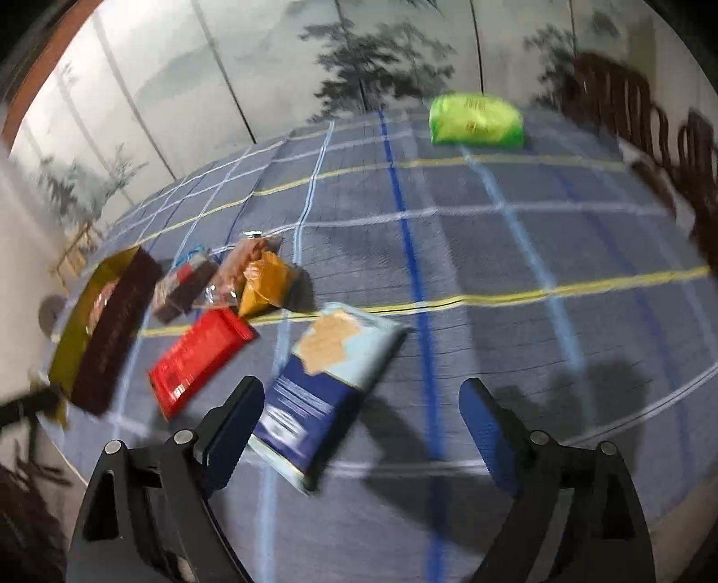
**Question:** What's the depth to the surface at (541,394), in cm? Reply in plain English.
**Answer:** From the viewpoint of this photo, the surface at (541,394) is 13.9 cm away.

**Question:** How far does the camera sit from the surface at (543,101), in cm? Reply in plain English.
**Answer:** Along the camera's viewing axis, the surface at (543,101) is 76.7 cm out.

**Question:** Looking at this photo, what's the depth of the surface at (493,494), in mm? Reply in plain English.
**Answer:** From the lens, the surface at (493,494) is about 114 mm away.

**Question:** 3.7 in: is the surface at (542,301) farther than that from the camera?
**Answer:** Yes

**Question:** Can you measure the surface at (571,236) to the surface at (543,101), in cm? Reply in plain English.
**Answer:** The estimated distance from the surface at (543,101) to the surface at (571,236) is 117.8 cm.

